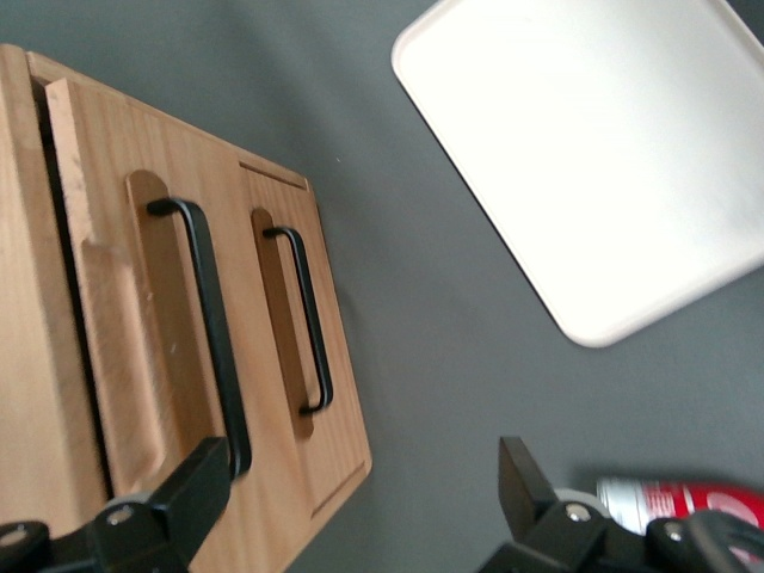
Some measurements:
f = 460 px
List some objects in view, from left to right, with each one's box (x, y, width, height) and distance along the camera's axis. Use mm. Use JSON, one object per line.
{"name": "wooden cabinet", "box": [0, 47, 371, 525], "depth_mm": 235}
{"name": "white tray", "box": [393, 0, 371, 346], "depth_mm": 435}
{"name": "red can", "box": [597, 479, 167, 56], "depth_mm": 419}

